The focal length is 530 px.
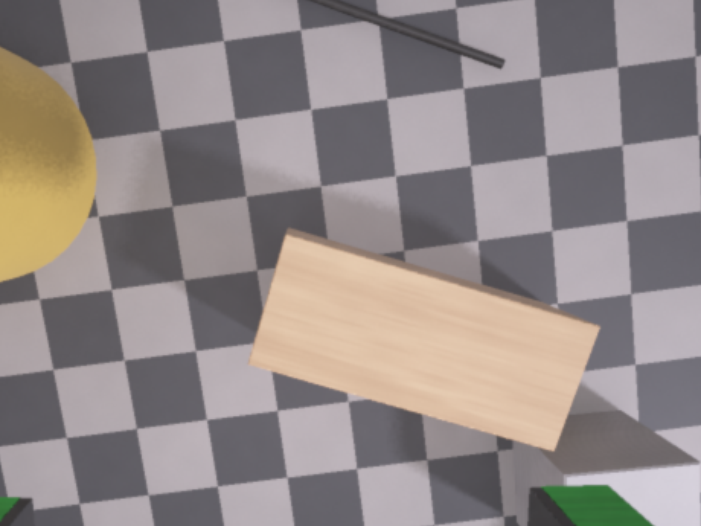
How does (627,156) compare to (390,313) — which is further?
(627,156)

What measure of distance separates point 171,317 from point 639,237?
0.182 m

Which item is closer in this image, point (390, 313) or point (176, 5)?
point (390, 313)

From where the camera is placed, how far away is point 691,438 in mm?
226

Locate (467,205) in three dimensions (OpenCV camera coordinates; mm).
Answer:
(43, -22, 207)

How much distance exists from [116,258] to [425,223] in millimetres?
119

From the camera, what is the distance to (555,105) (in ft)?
0.674

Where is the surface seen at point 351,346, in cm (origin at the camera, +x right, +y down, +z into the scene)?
(0.0, 2.6, 16.8)

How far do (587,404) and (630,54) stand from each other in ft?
0.437

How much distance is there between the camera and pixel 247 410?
0.681 ft

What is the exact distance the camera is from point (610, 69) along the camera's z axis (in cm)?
20.6

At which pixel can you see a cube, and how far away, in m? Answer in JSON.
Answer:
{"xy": [620, 465], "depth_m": 0.180}

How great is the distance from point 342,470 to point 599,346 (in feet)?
0.368

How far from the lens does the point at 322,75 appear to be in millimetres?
196

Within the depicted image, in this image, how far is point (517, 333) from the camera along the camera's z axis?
0.172 metres

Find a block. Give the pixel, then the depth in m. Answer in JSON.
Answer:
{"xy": [421, 340], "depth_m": 0.169}

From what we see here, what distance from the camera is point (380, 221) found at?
0.204 meters

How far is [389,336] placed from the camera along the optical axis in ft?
0.552
